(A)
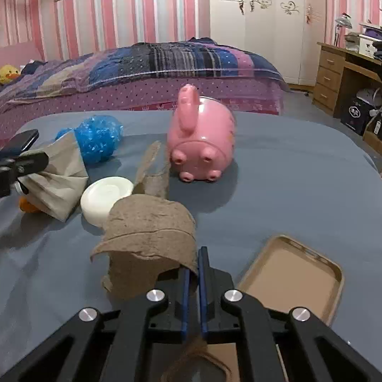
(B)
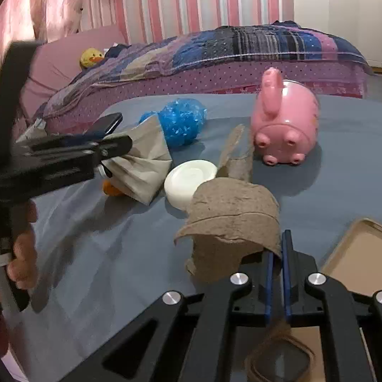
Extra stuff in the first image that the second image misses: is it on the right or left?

Right

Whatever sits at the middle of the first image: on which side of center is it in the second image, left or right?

Right

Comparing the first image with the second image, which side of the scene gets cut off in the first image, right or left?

Left

